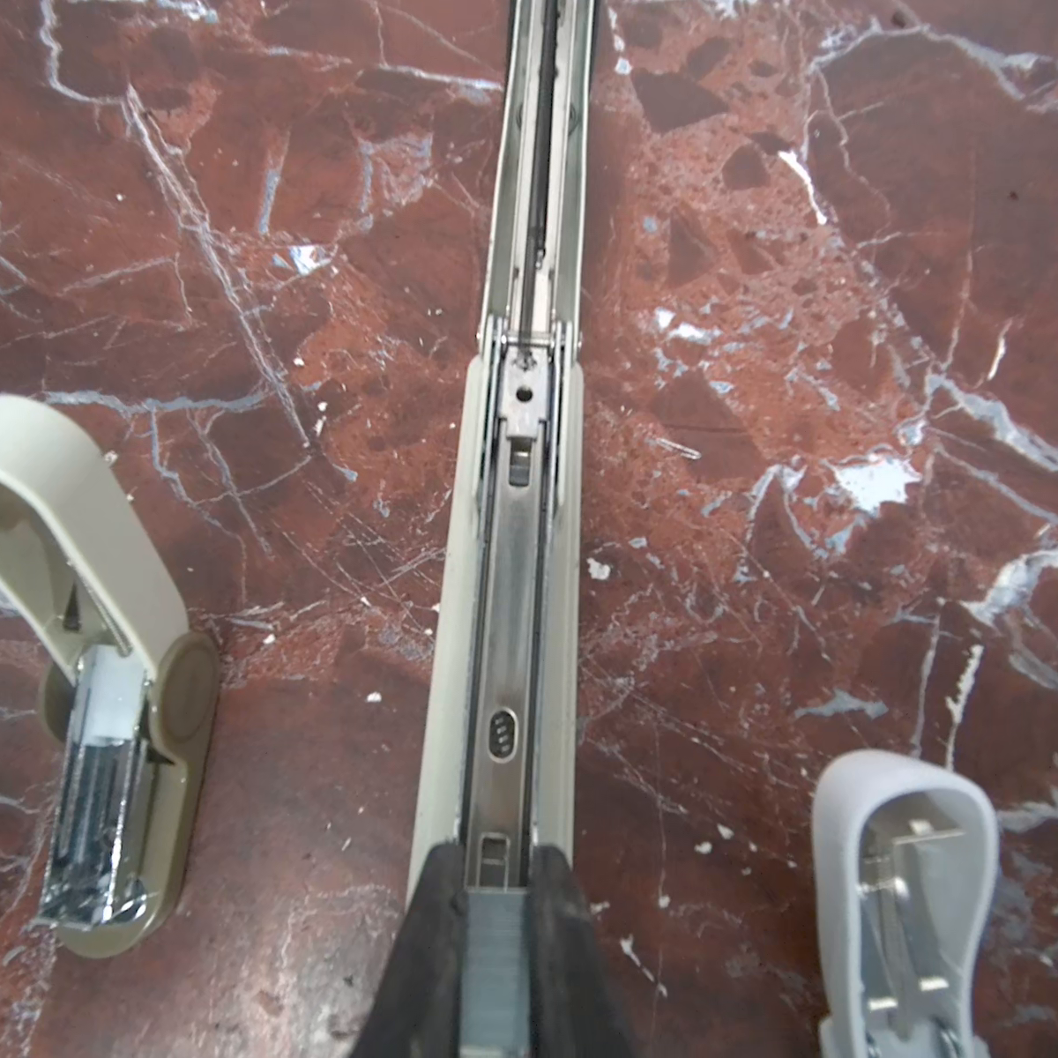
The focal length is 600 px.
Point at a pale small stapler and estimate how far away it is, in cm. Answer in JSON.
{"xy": [12, 479], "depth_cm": 9.1}
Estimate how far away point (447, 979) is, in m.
0.066
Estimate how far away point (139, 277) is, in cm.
18.2
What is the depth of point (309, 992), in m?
0.134
